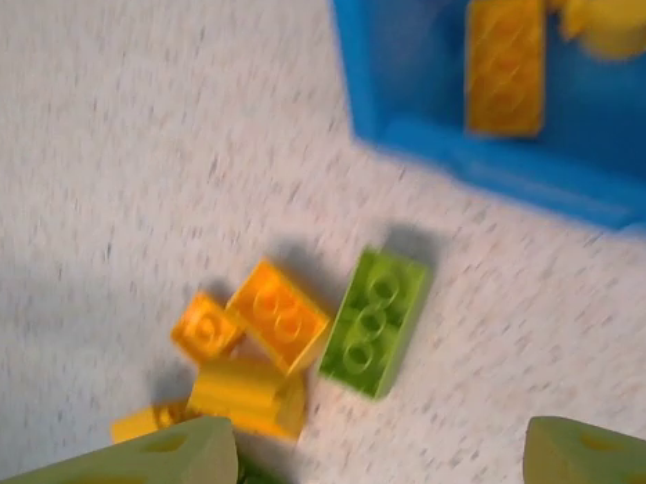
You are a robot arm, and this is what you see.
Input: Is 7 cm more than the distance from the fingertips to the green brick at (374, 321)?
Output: No
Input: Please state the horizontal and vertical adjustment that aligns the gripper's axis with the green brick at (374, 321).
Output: Left: 0.1 cm, down: 7.0 cm
